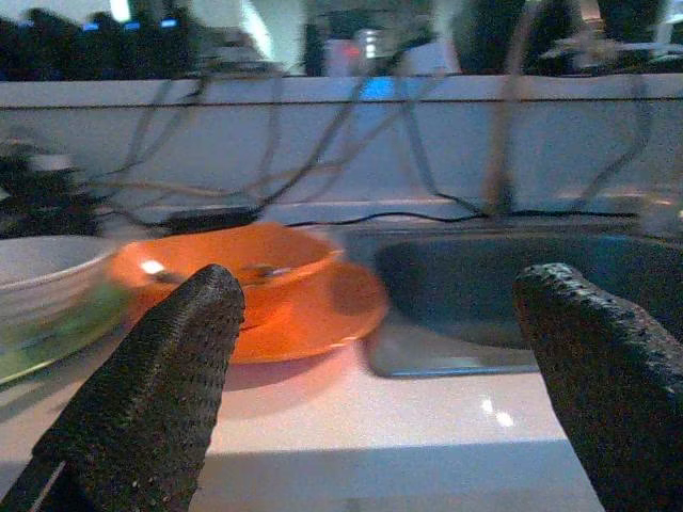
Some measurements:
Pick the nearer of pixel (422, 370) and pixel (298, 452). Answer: Pixel (298, 452)
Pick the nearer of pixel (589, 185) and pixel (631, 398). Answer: Pixel (631, 398)
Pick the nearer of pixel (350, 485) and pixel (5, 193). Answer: Pixel (350, 485)
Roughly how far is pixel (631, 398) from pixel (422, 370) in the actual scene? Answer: 10.3 in
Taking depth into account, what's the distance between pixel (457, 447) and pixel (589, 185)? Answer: 25.9 in
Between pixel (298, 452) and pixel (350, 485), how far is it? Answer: 1.5 in
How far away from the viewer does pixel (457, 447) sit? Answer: 9.9 in
